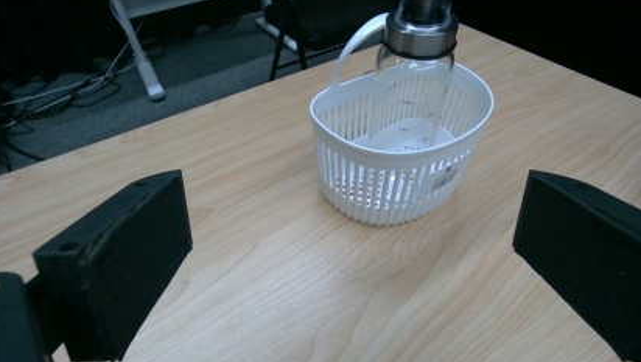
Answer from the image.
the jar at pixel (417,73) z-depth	0.234 m
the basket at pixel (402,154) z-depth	0.239 m
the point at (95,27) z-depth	1.731 m
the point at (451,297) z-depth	0.268 m
